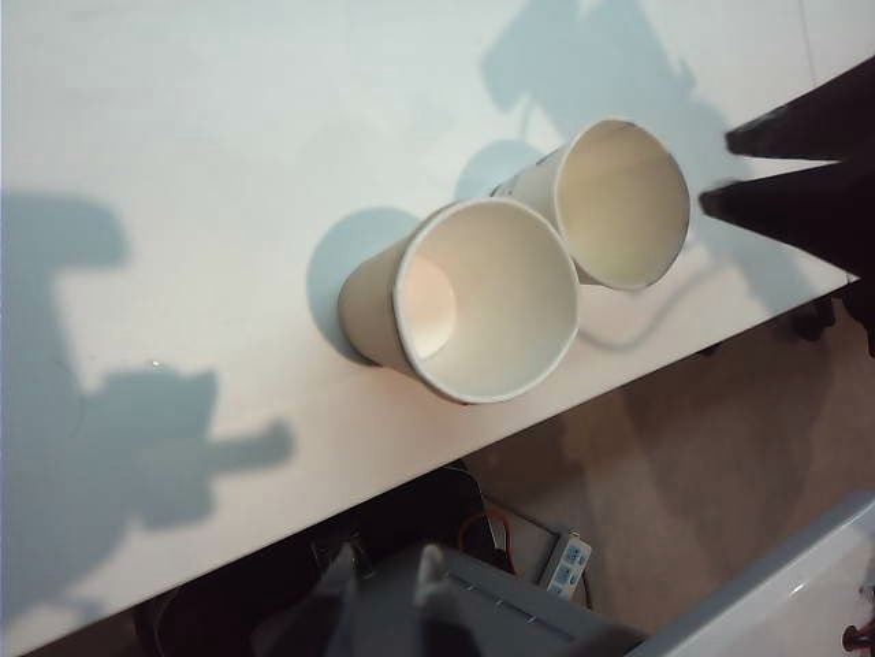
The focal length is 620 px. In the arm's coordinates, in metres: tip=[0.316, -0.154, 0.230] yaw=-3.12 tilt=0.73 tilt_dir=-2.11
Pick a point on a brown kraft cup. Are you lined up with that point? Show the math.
Brown kraft cup: at (464, 305)
Spot straight below the gripper: (230, 449)
Error right in the picture ≈ 0.102 m
Error up in the picture ≈ 0.070 m
Picture right, in the arm's axes = (cos(yaw), sin(yaw)) = (cos(-3.12), sin(-3.12)) = (-1.000, -0.022)
Picture up, in the arm's axes = (-sin(yaw), cos(yaw)) = (0.022, -1.000)
Move = error right × picture right + error up × picture up = 0.102 × (-1.000, -0.022) + 0.070 × (0.022, -1.000) = (-0.100, -0.072) m
Target = tip + move = (0.316, -0.154) + (-0.100, -0.072) = (0.216, -0.226) m
Distance to move = √((-0.100)² + (-0.072)²) = 0.123 m
Lined up (within 0.02 m)? 0.123 ≥ 0.02, so no
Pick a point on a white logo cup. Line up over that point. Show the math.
White logo cup: at (614, 201)
Spot straight below the gripper: (230, 449)
Error right in the picture ≈ 0.166 m
Error up in the picture ≈ 0.123 m
Picture right, in the arm's axes = (cos(yaw), sin(yaw)) = (cos(-3.12), sin(-3.12)) = (-1.000, -0.022)
Picture up, in the arm's axes = (-sin(yaw), cos(yaw)) = (0.022, -1.000)
Move = error right × picture right + error up × picture up = 0.166 × (-1.000, -0.022) + 0.123 × (0.022, -1.000) = (-0.163, -0.127) m
Target = tip + move = (0.316, -0.154) + (-0.163, -0.127) = (0.153, -0.281) m
Distance to move = √((-0.163)² + (-0.127)²) = 0.207 m
Lined up already (within 0.02 m)? 0.207 ≥ 0.02, so no
